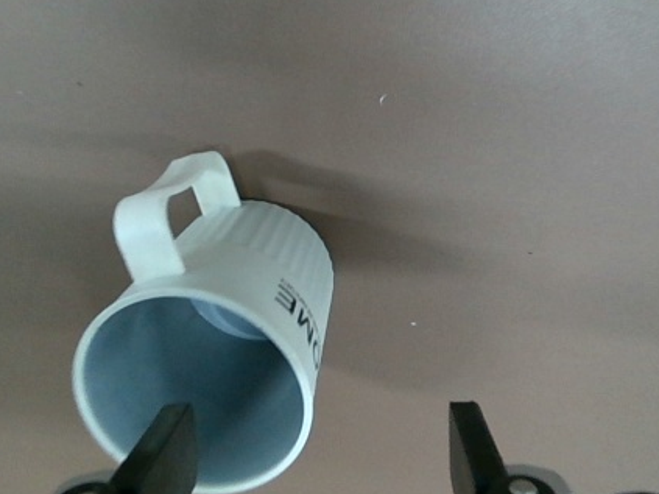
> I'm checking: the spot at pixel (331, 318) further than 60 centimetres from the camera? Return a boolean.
false
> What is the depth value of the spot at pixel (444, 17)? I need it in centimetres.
around 23.8 centimetres
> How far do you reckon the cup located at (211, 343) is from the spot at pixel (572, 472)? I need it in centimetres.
around 20.4 centimetres
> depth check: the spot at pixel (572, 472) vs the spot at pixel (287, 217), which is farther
the spot at pixel (572, 472)
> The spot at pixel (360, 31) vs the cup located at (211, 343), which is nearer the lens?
the spot at pixel (360, 31)
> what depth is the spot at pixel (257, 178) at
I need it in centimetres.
around 27.7 centimetres
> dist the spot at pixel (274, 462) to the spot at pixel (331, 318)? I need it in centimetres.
around 9.8 centimetres
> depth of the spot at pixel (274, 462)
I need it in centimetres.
around 21.4 centimetres
